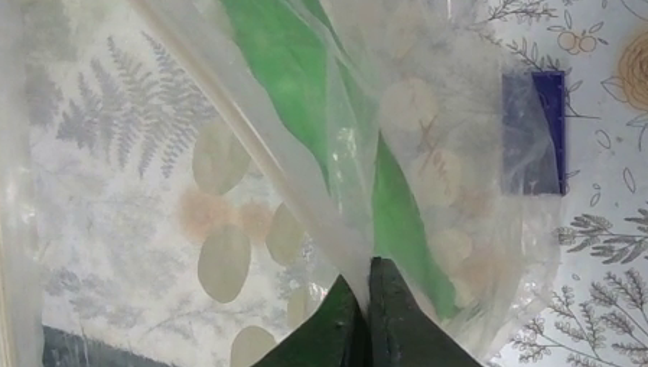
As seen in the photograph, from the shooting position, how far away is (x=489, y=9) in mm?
330

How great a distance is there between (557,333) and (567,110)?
121mm

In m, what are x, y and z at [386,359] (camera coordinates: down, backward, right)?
(0.025, -0.088, 0.009)

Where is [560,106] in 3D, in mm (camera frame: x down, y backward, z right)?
(-40, -319, 124)

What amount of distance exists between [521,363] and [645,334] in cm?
6.8

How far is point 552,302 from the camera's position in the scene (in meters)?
0.33

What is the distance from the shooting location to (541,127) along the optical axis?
1.046 ft

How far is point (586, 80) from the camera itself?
1.028 ft

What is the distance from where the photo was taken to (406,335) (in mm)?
95

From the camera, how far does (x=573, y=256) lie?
0.33m

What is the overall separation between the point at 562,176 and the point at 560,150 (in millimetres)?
14

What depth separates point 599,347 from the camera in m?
0.32

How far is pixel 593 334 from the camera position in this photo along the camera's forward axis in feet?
1.06

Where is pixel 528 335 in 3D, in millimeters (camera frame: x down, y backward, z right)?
(85, -339, 115)

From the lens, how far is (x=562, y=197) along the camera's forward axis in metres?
0.32
